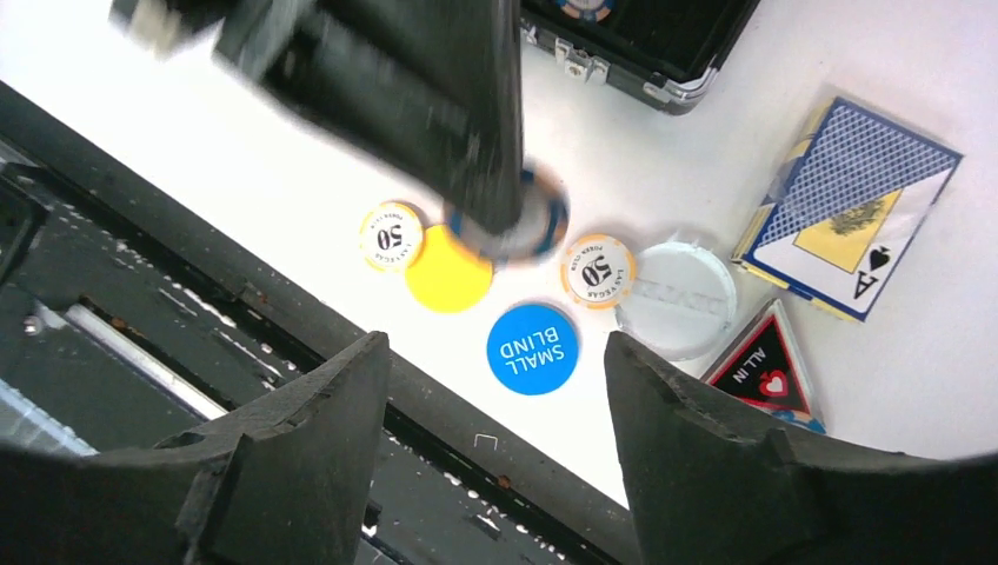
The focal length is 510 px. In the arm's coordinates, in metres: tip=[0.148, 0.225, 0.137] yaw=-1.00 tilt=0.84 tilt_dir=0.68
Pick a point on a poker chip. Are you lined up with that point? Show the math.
Poker chip: at (597, 261)
Spot straight below the gripper: (528, 299)
Gap right in the picture: about 0.036 m
Gap up in the picture: about 0.021 m
Picture right, in the arm's axes = (cos(yaw), sin(yaw)) = (cos(-1.00), sin(-1.00)) = (0.540, -0.841)
Picture up, in the arm's axes = (-sin(yaw), cos(yaw)) = (0.841, 0.540)
Move = gap right * picture right + gap up * picture up = 0.036 * (0.540, -0.841) + 0.021 * (0.841, 0.540) = (0.037, -0.019) m
Goal = tip + move = (0.148, 0.225) + (0.037, -0.019) = (0.185, 0.206) m
Distance to move = sqrt(0.037^2 + (-0.019)^2) = 0.042 m
Lined up (within 0.02 m)? 0.042 >= 0.02, so no
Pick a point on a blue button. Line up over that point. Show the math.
Blue button: at (531, 346)
Spot straight below the gripper: (528, 299)
Gap right in the picture: about 0.001 m
Gap up in the picture: about -0.026 m
Picture right, in the arm's axes = (cos(yaw), sin(yaw)) = (cos(-1.00), sin(-1.00)) = (0.540, -0.841)
Picture up, in the arm's axes = (-sin(yaw), cos(yaw)) = (0.841, 0.540)
Move = gap right * picture right + gap up * picture up = 0.001 * (0.540, -0.841) + (-0.026) * (0.841, 0.540) = (-0.021, -0.015) m
Goal = tip + move = (0.148, 0.225) + (-0.021, -0.015) = (0.127, 0.210) m
Distance to move = sqrt((-0.021)^2 + (-0.015)^2) = 0.026 m
Already lined up (within 0.02 m)? 0.026 >= 0.02, so no
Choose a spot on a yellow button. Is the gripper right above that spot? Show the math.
Yellow button: at (448, 277)
Spot straight below the gripper: (528, 299)
Gap right in the picture: about -0.045 m
Gap up in the picture: about 0.012 m
Picture right, in the arm's axes = (cos(yaw), sin(yaw)) = (cos(-1.00), sin(-1.00)) = (0.540, -0.841)
Picture up, in the arm's axes = (-sin(yaw), cos(yaw)) = (0.841, 0.540)
Move = gap right * picture right + gap up * picture up = -0.045 * (0.540, -0.841) + 0.012 * (0.841, 0.540) = (-0.014, 0.044) m
Goal = tip + move = (0.148, 0.225) + (-0.014, 0.044) = (0.134, 0.269) m
Distance to move = sqrt((-0.014)^2 + 0.044^2) = 0.046 m
Lined up (within 0.02 m)? 0.046 >= 0.02, so no
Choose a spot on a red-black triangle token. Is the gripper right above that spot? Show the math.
Red-black triangle token: at (757, 373)
Spot straight below the gripper: (528, 299)
Gap right in the picture: about 0.120 m
Gap up in the picture: about -0.037 m
Picture right, in the arm's axes = (cos(yaw), sin(yaw)) = (cos(-1.00), sin(-1.00)) = (0.540, -0.841)
Picture up, in the arm's axes = (-sin(yaw), cos(yaw)) = (0.841, 0.540)
Move = gap right * picture right + gap up * picture up = 0.120 * (0.540, -0.841) + (-0.037) * (0.841, 0.540) = (0.034, -0.121) m
Goal = tip + move = (0.148, 0.225) + (0.034, -0.121) = (0.182, 0.104) m
Distance to move = sqrt(0.034^2 + (-0.121)^2) = 0.126 m
Lined up (within 0.02 m)? 0.126 >= 0.02, so no
